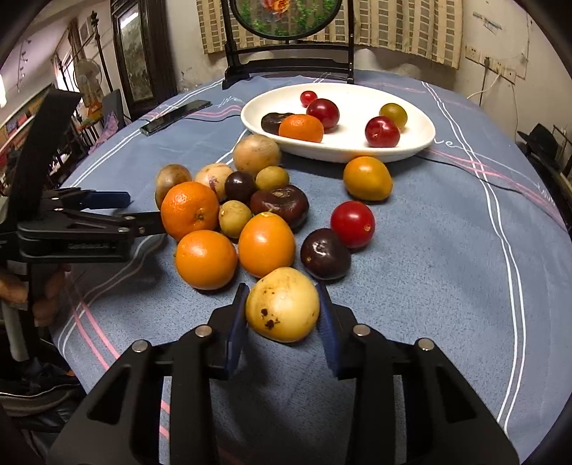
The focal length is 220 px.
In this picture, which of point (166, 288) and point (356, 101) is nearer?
point (166, 288)

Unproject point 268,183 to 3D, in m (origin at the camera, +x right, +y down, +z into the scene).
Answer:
(-0.012, -0.040, 0.176)

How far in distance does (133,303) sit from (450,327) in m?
0.216

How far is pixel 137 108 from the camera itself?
4.424ft

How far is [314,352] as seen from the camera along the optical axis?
0.105 m

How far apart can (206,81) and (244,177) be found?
62.29 inches

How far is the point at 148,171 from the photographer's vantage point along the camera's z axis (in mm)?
247

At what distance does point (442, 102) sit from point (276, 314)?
0.557 m

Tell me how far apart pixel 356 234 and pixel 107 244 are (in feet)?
0.512

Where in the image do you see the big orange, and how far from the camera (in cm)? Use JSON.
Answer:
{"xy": [189, 211], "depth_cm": 13.7}

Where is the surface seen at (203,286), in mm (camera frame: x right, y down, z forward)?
(-47, 31, 120)

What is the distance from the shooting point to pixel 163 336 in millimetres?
112

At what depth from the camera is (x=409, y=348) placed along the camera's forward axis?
0.221ft

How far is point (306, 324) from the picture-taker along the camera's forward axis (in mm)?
90

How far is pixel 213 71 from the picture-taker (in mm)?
1160

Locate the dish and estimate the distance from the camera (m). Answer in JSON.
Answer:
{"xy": [411, 107], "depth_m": 0.250}

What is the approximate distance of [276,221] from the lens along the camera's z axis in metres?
0.127

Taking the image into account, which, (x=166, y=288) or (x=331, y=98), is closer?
(x=166, y=288)

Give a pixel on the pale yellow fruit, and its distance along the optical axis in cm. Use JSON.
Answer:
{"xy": [282, 304], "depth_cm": 9.0}
